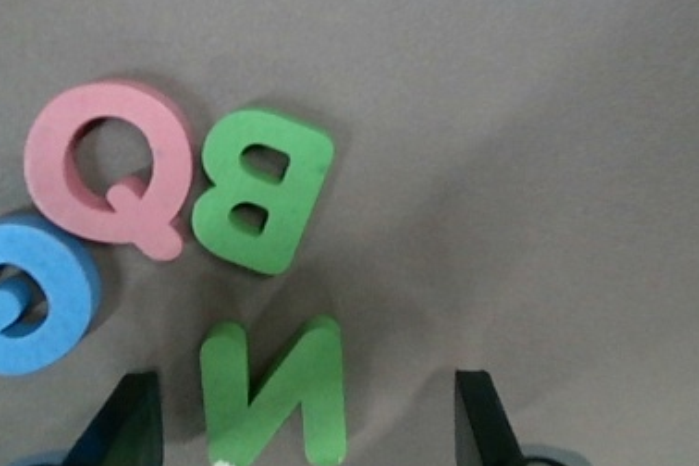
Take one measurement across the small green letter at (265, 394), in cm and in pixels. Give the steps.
Real size ≈ 2.9 cm
Edge pixels: (204, 398), (342, 391)
Apparent size = √((342 - 204)² + (398 - 391)²) = 138 px
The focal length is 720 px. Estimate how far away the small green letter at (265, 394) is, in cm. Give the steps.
Distance = focal length · real size / apparent size = 720 · 2.9 / 138 = 15.1 cm
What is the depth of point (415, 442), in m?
0.163
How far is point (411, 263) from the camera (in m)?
0.157
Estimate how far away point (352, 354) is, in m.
0.159
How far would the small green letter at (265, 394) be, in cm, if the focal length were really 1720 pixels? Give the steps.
Distance = focal length · real size / apparent size = 1720 · 2.9 / 138 = 36.1 cm
